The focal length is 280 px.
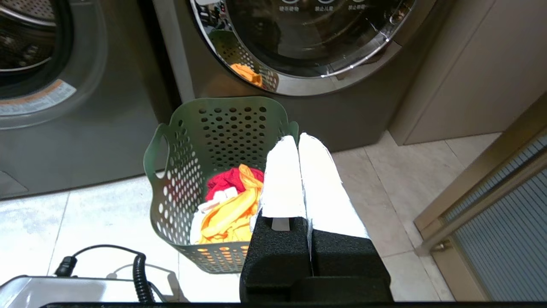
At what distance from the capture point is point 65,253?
76.4 cm

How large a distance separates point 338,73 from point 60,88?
0.674m

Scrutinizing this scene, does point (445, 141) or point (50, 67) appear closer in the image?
point (50, 67)

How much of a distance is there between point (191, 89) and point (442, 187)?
2.871ft

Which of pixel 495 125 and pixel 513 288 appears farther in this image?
pixel 495 125

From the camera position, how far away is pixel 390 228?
0.851 metres

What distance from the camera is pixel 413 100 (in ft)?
3.031

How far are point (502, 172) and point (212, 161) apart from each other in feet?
2.380

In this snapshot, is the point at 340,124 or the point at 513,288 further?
the point at 340,124

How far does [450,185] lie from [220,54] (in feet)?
2.129

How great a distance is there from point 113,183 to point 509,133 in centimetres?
106.8

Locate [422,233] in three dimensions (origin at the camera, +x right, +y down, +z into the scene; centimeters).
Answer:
(44.6, 23.5, 82.3)

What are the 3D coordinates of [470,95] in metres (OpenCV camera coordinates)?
(0.635, -0.192, 0.884)

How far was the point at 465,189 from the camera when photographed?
65.7 cm

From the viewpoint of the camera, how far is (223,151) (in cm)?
84.7

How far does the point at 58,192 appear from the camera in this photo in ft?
2.881

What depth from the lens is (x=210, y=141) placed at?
0.806 metres

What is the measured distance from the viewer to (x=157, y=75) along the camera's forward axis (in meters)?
0.679

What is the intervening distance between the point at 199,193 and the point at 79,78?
41.5 centimetres

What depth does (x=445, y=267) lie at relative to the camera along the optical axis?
2.452ft

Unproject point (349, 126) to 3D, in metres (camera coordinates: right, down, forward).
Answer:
(0.250, -0.093, 0.916)
